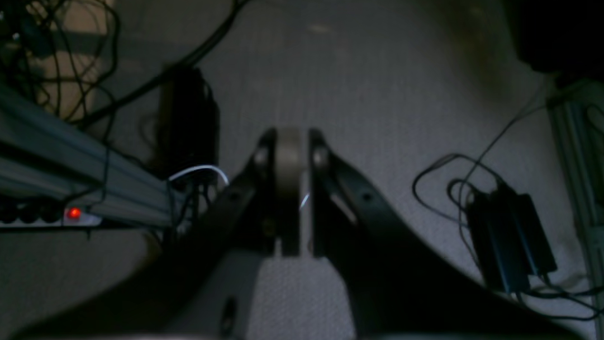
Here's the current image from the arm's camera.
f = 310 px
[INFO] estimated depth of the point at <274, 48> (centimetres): 89.3
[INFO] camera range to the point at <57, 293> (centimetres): 69.6
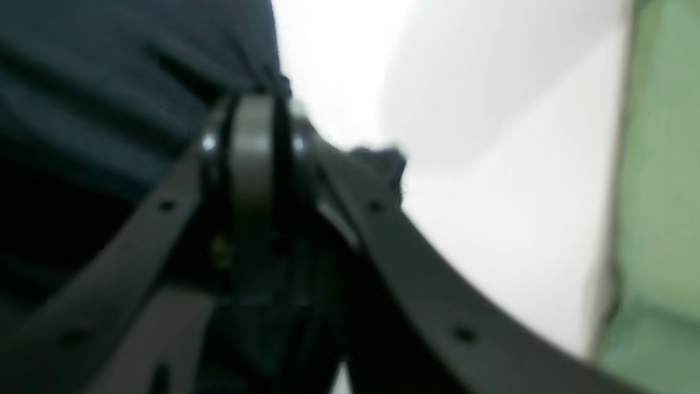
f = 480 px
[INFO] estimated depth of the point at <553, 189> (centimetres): 28.7
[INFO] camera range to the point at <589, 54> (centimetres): 32.6
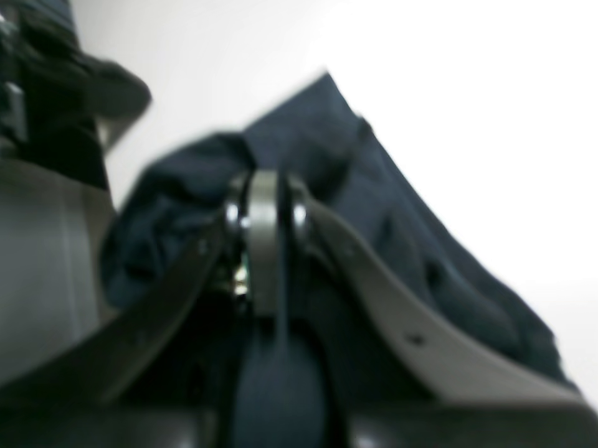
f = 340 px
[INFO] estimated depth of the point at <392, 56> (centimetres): 18.5
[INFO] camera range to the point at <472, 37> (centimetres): 16.9
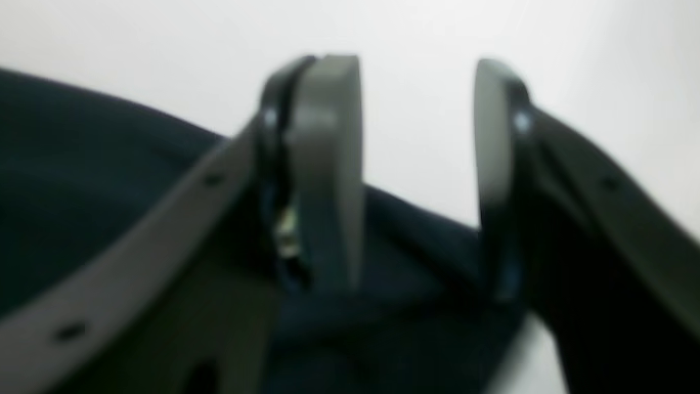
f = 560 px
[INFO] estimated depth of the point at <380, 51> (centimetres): 21.7
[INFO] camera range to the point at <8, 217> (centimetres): 17.3
